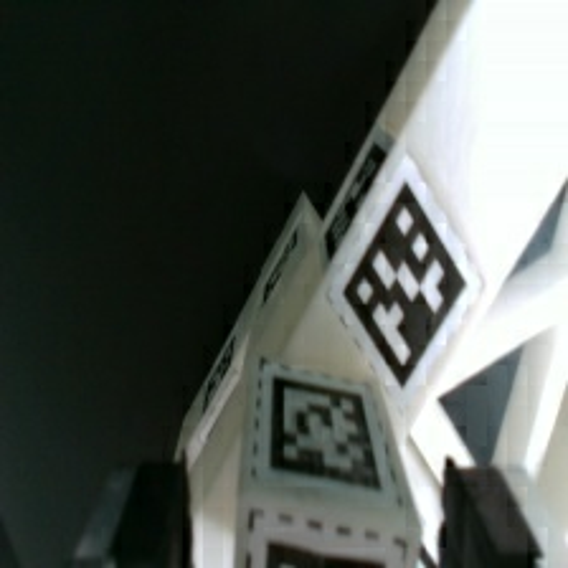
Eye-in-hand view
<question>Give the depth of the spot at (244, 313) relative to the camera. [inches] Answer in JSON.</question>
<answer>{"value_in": 7.6}</answer>
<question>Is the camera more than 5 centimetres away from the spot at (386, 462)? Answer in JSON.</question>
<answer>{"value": true}</answer>
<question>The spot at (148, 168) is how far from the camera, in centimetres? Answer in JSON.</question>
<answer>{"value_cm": 19.2}</answer>
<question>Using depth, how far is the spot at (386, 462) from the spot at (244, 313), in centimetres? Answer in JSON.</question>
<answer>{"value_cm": 12.9}</answer>
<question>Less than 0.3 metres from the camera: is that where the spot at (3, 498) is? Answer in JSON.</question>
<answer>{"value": true}</answer>
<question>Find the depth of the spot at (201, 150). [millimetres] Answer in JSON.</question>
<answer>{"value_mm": 190}</answer>
